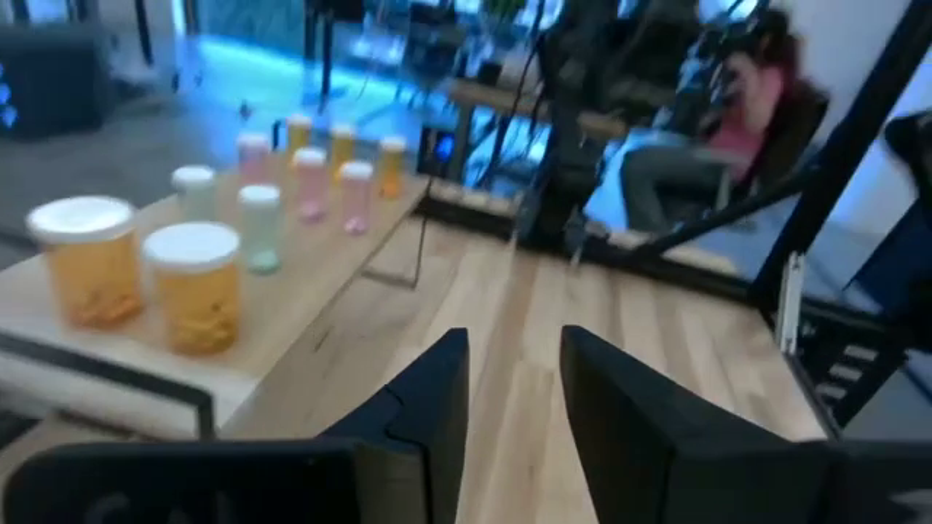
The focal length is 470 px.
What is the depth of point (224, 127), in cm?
319.6
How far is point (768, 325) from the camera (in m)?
0.73
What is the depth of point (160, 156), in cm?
264.5
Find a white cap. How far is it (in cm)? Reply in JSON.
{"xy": [79, 219], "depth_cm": 24.7}
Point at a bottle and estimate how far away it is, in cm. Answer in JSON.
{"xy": [259, 197], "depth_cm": 32.1}
